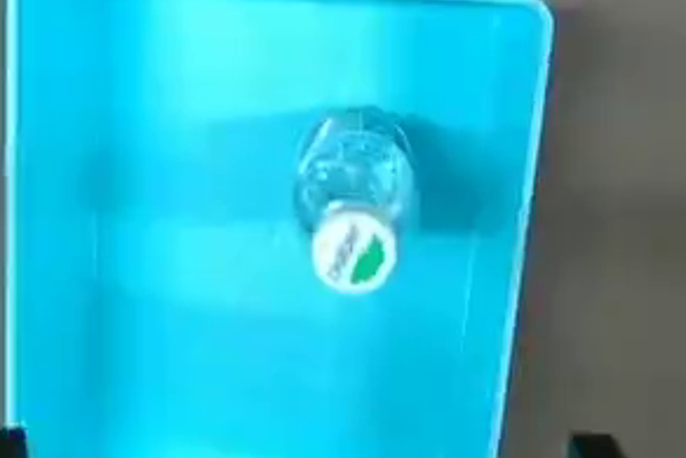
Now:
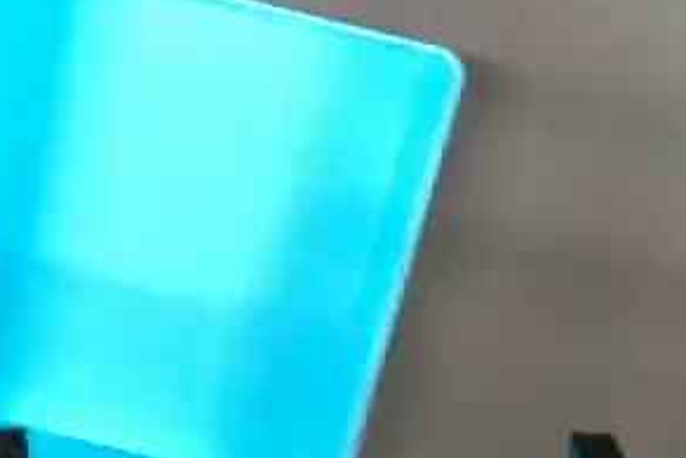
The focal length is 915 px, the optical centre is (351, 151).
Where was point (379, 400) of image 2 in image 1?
[514, 393]
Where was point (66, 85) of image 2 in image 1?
[131, 106]
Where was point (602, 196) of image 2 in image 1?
out of view
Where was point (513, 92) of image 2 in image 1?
[610, 34]
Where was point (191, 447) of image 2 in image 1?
out of view
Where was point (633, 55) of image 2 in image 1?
out of view
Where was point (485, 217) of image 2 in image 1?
[600, 176]
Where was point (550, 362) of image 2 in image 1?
out of view
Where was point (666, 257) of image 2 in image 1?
out of view
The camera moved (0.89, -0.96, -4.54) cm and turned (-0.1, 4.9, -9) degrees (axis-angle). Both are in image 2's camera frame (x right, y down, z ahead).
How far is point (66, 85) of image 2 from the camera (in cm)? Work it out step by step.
Match in image 1: (131, 106)
Lens distortion: small
Corrected for the turn = (131, 106) rotated by (0.1, -4.9, 9) degrees = (57, 62)
Shift in y = 62 - 85 = -23 px
Pixels from centre = 62 - 151 = -89 px
Depth = (focal length * move down - pixels from centre * move ahead) / shift = (915 * (-0.96) - (-89) * (-4.54)) / (-23) = (-878.4 - 404.06) / (-23) = -1282.46 / (-23) = 55.8 cm
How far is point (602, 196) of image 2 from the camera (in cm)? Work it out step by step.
Match in image 1: out of view, so can't triangulate
Depth by eye ~ 56.7 cm
